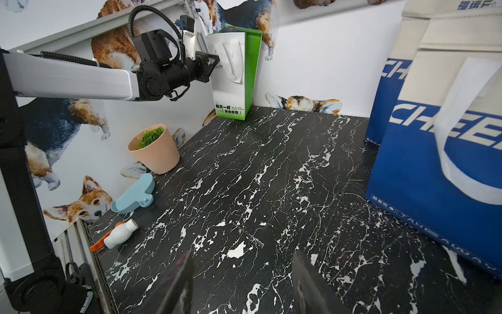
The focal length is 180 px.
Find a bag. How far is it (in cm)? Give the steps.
Location: (434, 182)
Edge pixels: (434, 17), (434, 239)
Size in the image = 239 - 17 = 222 px
Physical size ~ 27.6 cm
Distance = focal length * physical size / size in the image = 180 * 27.6 / 222 = 22.4 cm
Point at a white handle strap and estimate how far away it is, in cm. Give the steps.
Location: (232, 66)
Edge pixels: (221, 64), (242, 60)
Size in the image = sqrt((242 - 221)**2 + (64 - 60)**2) = 21 px
Physical size ~ 6.9 cm
Distance = focal length * physical size / size in the image = 180 * 6.9 / 21 = 59.1 cm
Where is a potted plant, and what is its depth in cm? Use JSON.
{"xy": [152, 146], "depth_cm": 53.5}
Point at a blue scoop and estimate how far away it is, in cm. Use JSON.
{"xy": [136, 197], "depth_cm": 52.6}
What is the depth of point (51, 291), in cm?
28.9
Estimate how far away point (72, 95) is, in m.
0.290
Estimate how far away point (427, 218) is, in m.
0.259
